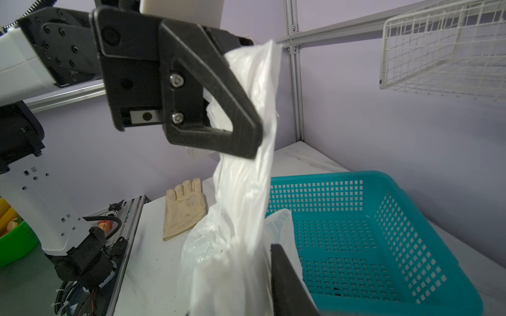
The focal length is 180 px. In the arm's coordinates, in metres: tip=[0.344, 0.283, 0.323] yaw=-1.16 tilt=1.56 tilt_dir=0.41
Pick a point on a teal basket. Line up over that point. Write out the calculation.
Teal basket: at (380, 266)
Where the gripper would land: (248, 254)
Gap right in the picture ≈ 0.208 m
Gap up in the picture ≈ 0.148 m (measured in the arm's xy plane; from this camera angle, the point appears below the landing spot)
Picture right, in the arm's axes = (cos(yaw), sin(yaw)) = (cos(-1.16), sin(-1.16)) = (0.399, -0.917)
Picture up, in the arm's axes = (-sin(yaw), cos(yaw)) = (0.917, 0.399)
Move = gap right * picture right + gap up * picture up = 0.208 * (0.399, -0.917) + 0.148 * (0.917, 0.399) = (0.219, -0.132) m
New position = tip + move = (0.344, 0.283) + (0.219, -0.132) = (0.563, 0.151) m
Distance to move = sqrt(0.219^2 + (-0.132)^2) = 0.256 m
Lined up before moving (within 0.02 m)? 0.256 >= 0.02, so no
